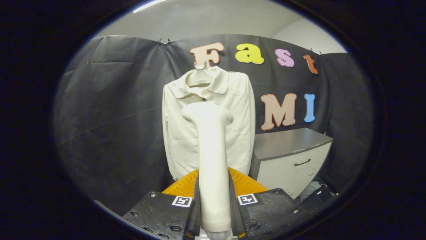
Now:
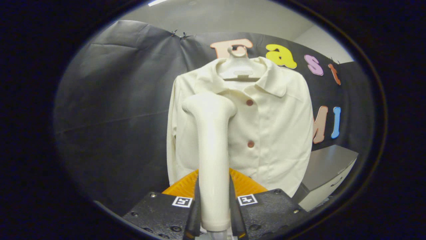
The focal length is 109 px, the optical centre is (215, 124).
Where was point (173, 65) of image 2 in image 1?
[162, 71]
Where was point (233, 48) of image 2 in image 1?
[208, 53]
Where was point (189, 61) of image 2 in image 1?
[174, 64]
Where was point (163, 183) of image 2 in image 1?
[161, 157]
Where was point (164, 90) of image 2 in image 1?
[157, 92]
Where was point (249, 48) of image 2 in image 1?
[221, 51]
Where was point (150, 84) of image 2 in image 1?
[147, 89]
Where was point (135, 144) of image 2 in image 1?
[142, 130]
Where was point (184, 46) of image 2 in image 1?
[170, 52]
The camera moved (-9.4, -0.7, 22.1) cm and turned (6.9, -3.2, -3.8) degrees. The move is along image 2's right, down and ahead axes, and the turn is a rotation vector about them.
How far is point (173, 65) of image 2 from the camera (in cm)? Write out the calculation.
Match in image 1: (162, 71)
Lens distortion: too large to triangulate
Depth ≈ 49.5 cm
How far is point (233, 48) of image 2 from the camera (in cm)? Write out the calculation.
Match in image 1: (208, 53)
Lens distortion: too large to triangulate
Depth ≈ 54.6 cm
